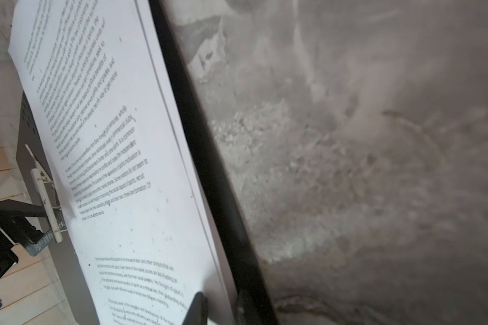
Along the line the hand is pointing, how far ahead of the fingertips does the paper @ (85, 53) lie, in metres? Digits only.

0.075

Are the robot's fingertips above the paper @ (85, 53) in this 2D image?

no

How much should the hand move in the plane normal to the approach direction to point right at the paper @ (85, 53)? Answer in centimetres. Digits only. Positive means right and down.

-7.1, -8.6

